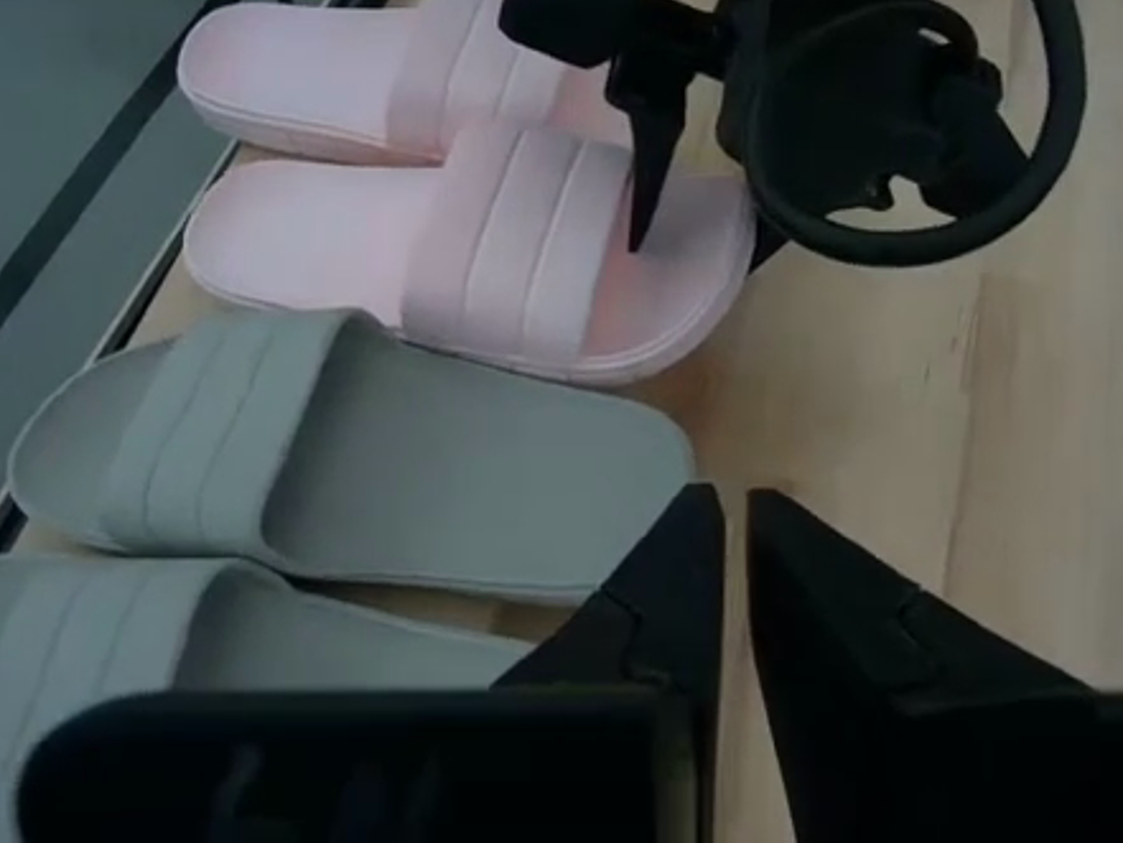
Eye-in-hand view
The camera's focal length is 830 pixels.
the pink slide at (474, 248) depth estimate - 317 millimeters
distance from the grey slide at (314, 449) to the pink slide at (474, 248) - 95 millimeters
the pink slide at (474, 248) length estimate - 232 millimeters
